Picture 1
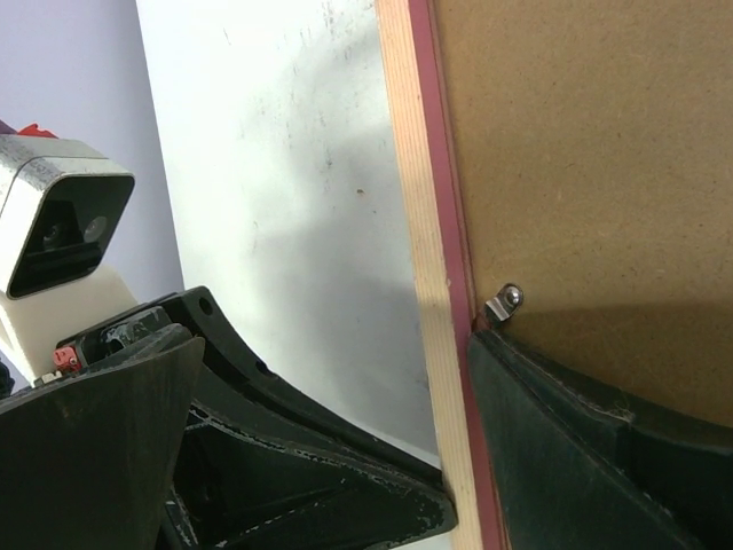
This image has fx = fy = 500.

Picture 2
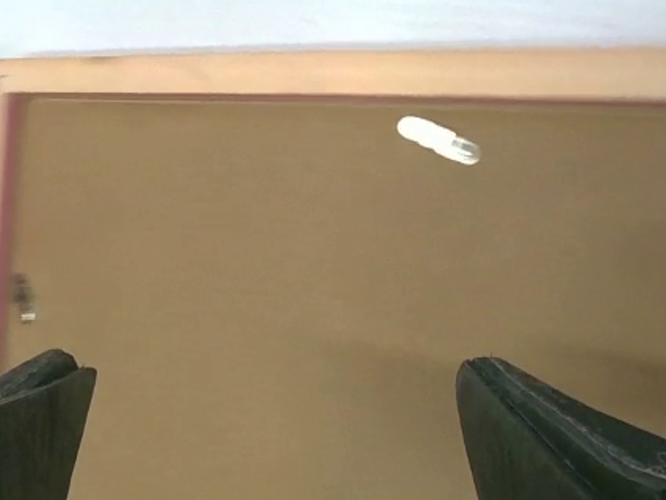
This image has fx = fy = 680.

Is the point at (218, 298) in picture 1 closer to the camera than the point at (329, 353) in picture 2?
no
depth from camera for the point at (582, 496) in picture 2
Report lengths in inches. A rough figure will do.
4 inches
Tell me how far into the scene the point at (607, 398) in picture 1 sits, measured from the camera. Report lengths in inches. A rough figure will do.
4 inches
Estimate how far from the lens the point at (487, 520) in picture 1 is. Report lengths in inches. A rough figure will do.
6 inches
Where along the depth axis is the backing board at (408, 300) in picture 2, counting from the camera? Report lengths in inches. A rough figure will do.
10 inches
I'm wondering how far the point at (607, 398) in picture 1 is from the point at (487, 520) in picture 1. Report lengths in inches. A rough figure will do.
4 inches
